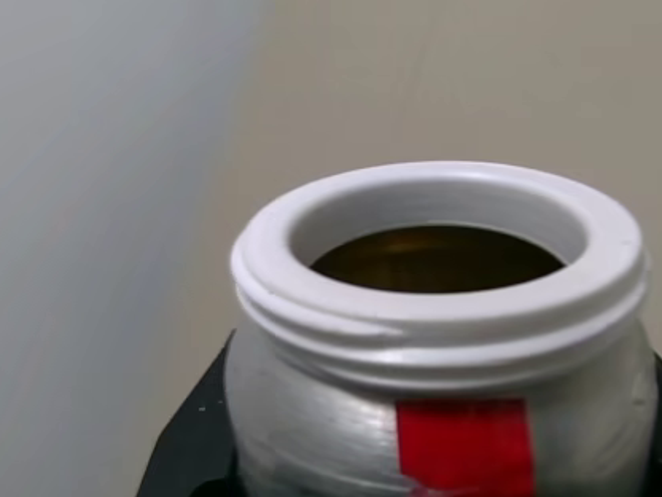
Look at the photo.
Prompt: Compute the depth of the point at (188, 437) in camera coordinates. Roughly is fine.
Response: 0.09 metres

Prompt: please estimate depth for the point at (306, 293)
Roughly is fine.
Response: 0.07 metres

Prompt: Judging from the image, how far is the point at (603, 360) from the point at (306, 293)? Roughly is fine.
Response: 0.04 metres

Prompt: How far does the camera sit from the point at (497, 373)? Roughly is fine.
Response: 0.07 metres

